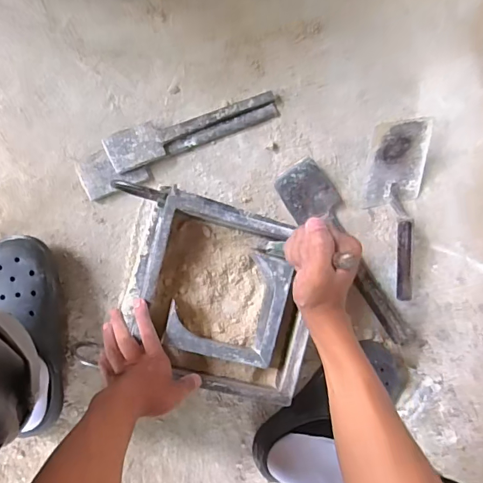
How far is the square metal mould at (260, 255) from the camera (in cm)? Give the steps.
Edge pixels: (207, 197), (207, 389)
Actual span ~ 25.5 cm
Apparent span = 389 - 197 = 192 px
Focal length ~ 430 px
Distance from the camera = focal length * actual span / apparent span = 430 * 25.5 / 192 = 57.1 cm
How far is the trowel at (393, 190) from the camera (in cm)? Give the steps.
Edge pixels: (422, 117), (399, 300)
Actual span ~ 29.6 cm
Apparent span = sqrt((422 - 399)**2 + (300 - 117)**2) = 184 px
Distance from the camera = focal length * actual span / apparent span = 430 * 29.6 / 184 = 69.2 cm
